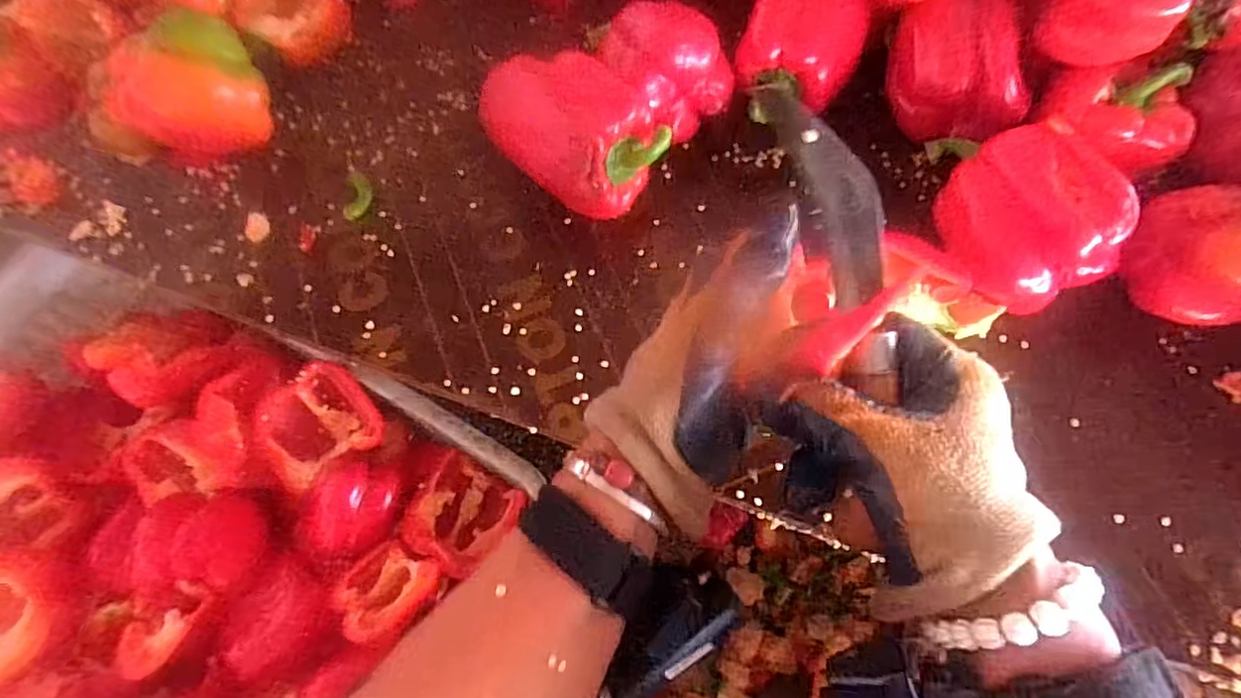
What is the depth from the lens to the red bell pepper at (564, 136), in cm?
42.5
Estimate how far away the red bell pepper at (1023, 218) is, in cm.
39.7
